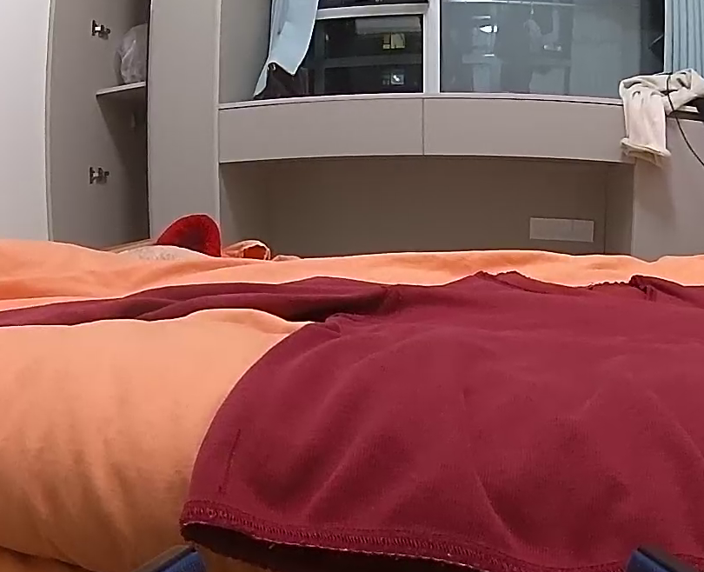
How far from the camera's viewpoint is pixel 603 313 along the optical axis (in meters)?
0.549

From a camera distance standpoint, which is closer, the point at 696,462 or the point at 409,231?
the point at 696,462

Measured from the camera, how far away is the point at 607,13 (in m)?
2.660

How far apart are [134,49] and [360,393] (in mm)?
2495

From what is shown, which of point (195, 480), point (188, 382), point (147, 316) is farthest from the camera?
point (147, 316)

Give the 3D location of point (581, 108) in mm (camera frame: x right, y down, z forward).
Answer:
(720, -599, 1999)

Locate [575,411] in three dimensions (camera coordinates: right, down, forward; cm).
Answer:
(9.5, 5.2, 26.6)

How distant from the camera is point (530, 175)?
255.4 cm

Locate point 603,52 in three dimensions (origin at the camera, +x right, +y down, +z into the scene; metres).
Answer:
(1.088, -1.093, 2.692)

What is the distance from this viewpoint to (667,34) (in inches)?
90.10

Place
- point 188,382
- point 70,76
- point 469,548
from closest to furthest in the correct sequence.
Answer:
point 469,548 → point 188,382 → point 70,76

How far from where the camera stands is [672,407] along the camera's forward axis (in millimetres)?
267

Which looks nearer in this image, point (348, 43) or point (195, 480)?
point (195, 480)

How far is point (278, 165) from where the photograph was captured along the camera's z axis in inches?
107.26

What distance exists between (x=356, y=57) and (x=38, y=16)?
4.494ft

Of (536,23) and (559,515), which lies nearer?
(559,515)

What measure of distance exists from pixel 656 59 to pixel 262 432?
2979mm

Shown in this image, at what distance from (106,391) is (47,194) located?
2063mm

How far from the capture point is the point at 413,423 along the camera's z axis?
0.264 meters

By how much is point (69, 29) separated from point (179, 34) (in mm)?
415

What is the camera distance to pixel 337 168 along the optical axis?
269.0 centimetres

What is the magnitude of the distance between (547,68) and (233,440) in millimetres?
2838

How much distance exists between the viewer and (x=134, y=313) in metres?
0.530
